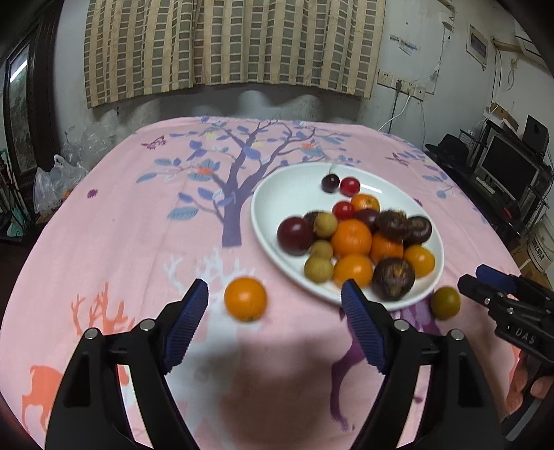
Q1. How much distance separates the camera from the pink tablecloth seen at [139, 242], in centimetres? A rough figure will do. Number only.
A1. 22

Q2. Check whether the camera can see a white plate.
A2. Yes

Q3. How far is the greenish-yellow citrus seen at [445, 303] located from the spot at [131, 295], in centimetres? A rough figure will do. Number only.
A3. 33

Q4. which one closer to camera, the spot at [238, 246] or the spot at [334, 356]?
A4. spot at [334, 356]

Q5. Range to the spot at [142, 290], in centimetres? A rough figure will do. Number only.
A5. 18

